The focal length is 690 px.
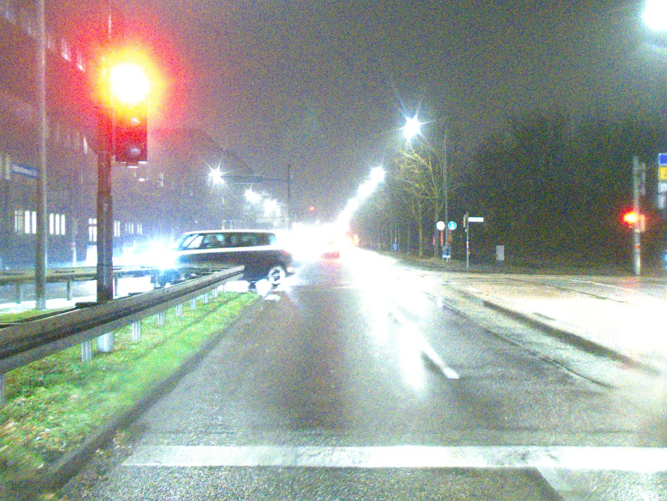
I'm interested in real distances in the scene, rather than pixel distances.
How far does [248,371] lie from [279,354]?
1.40m

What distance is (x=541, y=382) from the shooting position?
7996mm

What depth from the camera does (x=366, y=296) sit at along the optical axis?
19.5 m

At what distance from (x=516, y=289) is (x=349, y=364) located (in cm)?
1412

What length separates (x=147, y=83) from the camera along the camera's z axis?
858 centimetres

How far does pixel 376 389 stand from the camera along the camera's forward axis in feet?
25.0

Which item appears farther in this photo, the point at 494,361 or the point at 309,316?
the point at 309,316

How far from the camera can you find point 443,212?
173 feet

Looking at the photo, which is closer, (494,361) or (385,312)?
(494,361)

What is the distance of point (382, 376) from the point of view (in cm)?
820

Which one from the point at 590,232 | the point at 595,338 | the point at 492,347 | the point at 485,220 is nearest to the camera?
the point at 492,347

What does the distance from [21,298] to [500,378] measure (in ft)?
34.5

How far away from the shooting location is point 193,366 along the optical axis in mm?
8495

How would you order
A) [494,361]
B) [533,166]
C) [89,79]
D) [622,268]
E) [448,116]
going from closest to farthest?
[89,79]
[494,361]
[622,268]
[448,116]
[533,166]

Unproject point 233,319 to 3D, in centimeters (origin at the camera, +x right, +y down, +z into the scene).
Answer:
(-181, 119, 1264)

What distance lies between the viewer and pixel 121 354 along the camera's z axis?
8.36 meters

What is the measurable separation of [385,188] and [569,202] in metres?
17.7

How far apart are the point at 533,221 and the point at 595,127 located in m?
10.4

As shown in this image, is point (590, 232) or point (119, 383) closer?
point (119, 383)

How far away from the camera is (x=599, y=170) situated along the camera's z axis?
179ft

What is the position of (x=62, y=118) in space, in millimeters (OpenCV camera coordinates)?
(-24271, -11237, 62753)

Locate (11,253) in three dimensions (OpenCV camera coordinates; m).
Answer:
(-24.04, 0.21, 52.36)

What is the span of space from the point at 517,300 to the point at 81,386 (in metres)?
14.2
